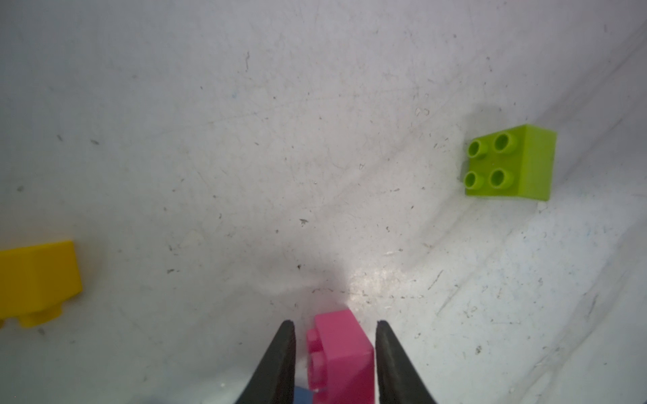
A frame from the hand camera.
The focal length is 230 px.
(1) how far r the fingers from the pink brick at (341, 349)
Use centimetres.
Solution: Roughly 0.7 centimetres.
